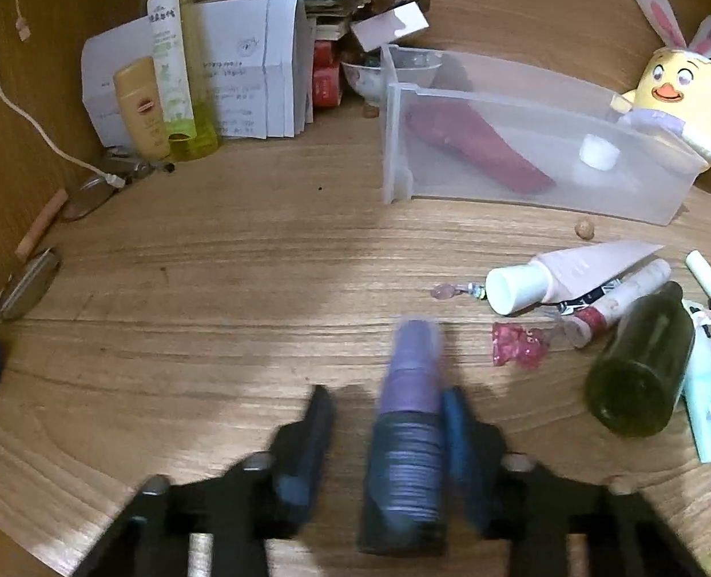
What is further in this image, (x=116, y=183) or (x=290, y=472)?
(x=116, y=183)

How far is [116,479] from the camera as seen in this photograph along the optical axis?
105mm

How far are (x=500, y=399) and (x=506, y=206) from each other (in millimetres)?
143

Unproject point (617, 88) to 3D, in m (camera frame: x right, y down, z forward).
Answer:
(0.367, -0.301, 0.339)

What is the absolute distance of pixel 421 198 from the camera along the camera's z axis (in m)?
0.223

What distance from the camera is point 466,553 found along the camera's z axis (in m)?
0.088

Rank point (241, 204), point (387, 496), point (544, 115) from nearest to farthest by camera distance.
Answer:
point (387, 496)
point (544, 115)
point (241, 204)

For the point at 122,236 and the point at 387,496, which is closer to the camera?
the point at 387,496

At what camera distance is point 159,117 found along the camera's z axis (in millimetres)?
250

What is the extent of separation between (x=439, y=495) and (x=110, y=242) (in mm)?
255

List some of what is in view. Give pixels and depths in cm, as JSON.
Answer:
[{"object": "purple tube", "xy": [410, 430], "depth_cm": 9.7}, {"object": "wooden desk", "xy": [218, 293], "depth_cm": 17.1}]

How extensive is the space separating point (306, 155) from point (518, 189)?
0.164 metres

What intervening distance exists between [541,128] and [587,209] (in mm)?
85

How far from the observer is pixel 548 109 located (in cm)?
16.1

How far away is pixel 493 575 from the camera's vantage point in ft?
0.265

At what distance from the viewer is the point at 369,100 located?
338 mm

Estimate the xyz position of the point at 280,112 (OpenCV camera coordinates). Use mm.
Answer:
(-67, -152, 272)

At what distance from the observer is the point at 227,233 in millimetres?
203
